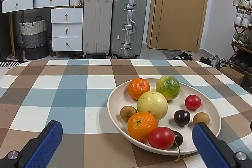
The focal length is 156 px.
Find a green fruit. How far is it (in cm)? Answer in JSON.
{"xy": [167, 84], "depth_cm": 35.5}
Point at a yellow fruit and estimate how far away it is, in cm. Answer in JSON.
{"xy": [152, 105], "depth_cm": 27.8}
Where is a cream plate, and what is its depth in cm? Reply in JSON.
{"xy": [213, 114], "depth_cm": 30.6}
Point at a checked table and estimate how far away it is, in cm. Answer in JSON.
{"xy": [55, 95], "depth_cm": 36.1}
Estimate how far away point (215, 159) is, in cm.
7.0
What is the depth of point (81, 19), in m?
1.75
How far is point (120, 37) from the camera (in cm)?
188.4
